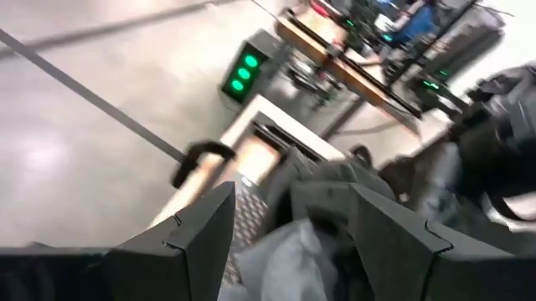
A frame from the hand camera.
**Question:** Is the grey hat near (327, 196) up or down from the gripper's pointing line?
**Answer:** The gripper should go down.

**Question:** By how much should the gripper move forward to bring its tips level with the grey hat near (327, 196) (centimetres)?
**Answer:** 9.1 cm ahead.

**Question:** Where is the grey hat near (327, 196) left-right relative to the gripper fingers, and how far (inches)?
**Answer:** Looks like 1.3 in to the right.

